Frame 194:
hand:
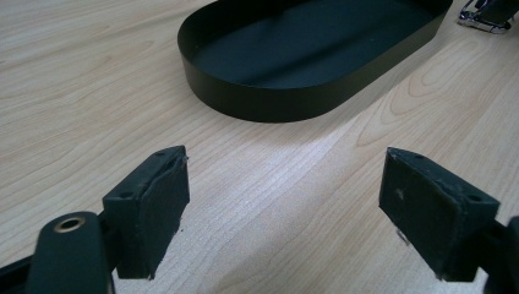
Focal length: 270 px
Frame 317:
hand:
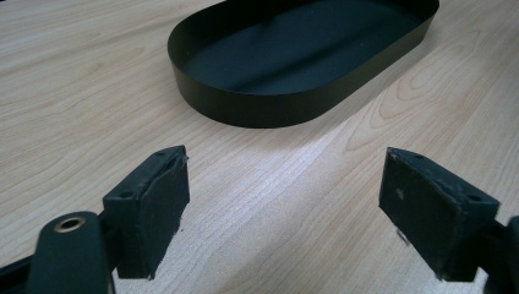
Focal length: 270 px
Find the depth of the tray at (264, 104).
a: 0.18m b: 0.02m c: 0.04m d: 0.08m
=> a
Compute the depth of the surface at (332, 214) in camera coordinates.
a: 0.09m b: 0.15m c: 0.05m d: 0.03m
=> b
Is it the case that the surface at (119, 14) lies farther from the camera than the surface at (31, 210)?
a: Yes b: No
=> a
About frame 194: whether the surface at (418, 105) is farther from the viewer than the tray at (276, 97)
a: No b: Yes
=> b
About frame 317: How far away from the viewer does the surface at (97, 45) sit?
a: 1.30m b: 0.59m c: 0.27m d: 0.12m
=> c
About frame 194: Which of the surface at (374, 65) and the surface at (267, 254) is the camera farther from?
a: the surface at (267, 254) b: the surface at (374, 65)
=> b
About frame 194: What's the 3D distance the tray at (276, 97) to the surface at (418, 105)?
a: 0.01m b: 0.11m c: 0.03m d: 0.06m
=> b
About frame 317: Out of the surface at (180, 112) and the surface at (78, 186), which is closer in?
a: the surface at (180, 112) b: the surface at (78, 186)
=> b
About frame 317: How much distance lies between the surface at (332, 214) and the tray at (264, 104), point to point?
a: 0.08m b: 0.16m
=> a
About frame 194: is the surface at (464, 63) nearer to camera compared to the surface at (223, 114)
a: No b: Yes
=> a
